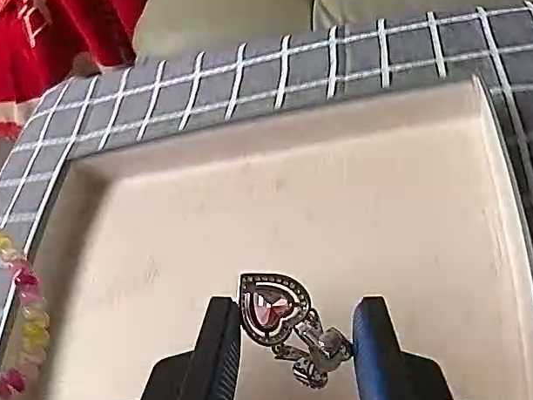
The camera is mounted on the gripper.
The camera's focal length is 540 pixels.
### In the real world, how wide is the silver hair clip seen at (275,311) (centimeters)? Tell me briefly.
Measured across, the silver hair clip seen at (275,311) comes to 1.6cm.

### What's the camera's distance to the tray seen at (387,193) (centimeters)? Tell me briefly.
The tray seen at (387,193) has a depth from the camera of 29.6cm.

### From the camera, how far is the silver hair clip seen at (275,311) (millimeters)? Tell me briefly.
Looking through the camera, the silver hair clip seen at (275,311) is about 129mm away.

